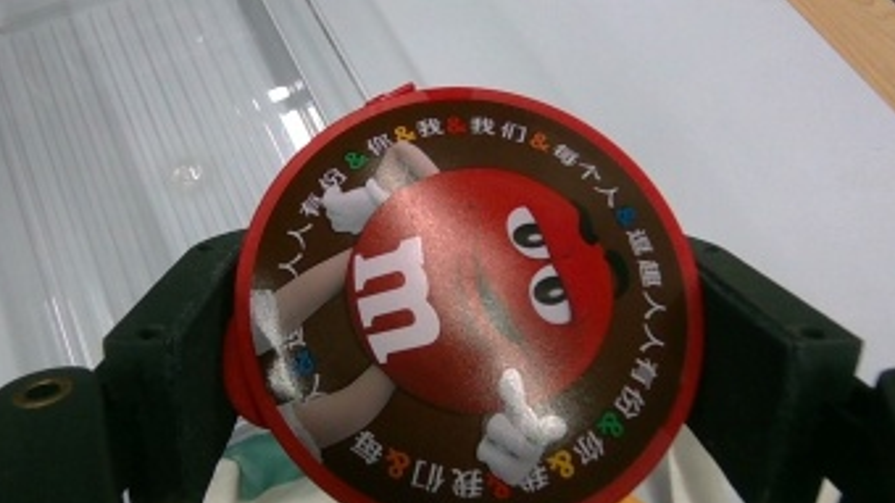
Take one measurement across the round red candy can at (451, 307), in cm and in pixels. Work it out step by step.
Actual size ≈ 6.6 cm
Edges: (259, 211), (683, 423)
Size in pixels = √((683 − 259)² + (423 − 211)²) = 474 px
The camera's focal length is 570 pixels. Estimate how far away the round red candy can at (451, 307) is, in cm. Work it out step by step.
Distance = focal length × actual size / size in pixels = 570 × 6.6 / 474 = 7.9 cm
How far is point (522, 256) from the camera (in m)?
0.08
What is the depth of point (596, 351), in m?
0.08
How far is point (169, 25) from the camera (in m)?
0.31
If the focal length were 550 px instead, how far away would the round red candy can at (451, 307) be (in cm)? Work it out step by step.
Distance = focal length × actual size / size in pixels = 550 × 6.6 / 474 = 7.7 cm
